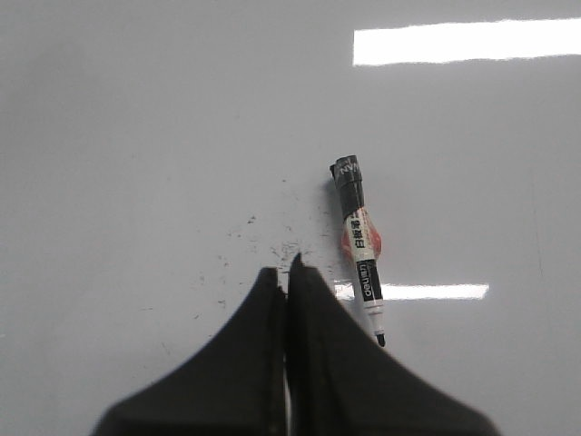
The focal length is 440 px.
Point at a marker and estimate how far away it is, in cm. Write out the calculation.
Pixel: (361, 240)
Endpoints: (336, 161), (382, 315)
Apparent size = sqrt((382 - 336)**2 + (315 - 161)**2) = 161 px
Physical size ~ 11.5 cm
Distance from the camera = focal length * physical size / apparent size = 440 * 11.5 / 161 = 31.4 cm
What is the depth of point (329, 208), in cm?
35.3
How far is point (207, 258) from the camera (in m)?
0.346
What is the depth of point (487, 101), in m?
0.369
